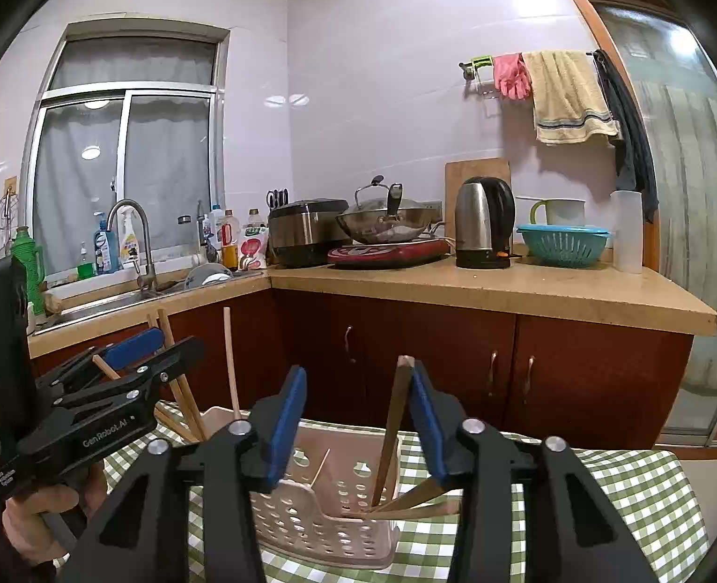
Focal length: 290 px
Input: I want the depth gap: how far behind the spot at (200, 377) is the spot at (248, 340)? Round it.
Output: 14 cm
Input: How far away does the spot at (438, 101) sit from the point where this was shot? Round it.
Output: 94 cm
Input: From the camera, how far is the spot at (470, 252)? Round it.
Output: 67 cm
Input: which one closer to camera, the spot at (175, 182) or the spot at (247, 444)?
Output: The spot at (247, 444)
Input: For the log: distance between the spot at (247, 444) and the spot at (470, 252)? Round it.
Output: 69 cm
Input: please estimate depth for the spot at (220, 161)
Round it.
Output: 126 cm
